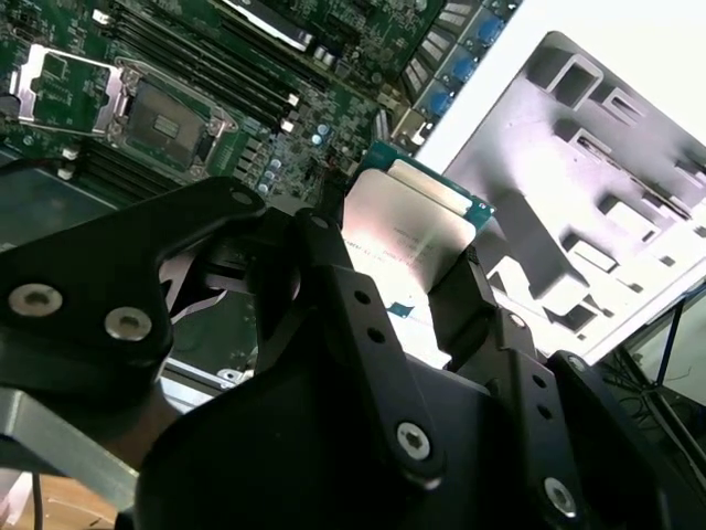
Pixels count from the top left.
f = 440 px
Which of these two is further from the camera: point (359, 75), point (509, 191)?
Answer:
point (509, 191)
For this image, determine the depth of point (650, 331). A rough figure will do. Spell it out.
Answer:
fifty-four inches
Point (495, 325) is how far from the camera? A rough figure will do. Spell it out.
Answer:
five inches
Looking at this photo, is point (598, 247) farther from the camera than point (374, 352)? True or false?
Answer:
true
What distance separates point (482, 133) from the camera? A rough figure will do. Spell it out.
Answer:
fifteen inches
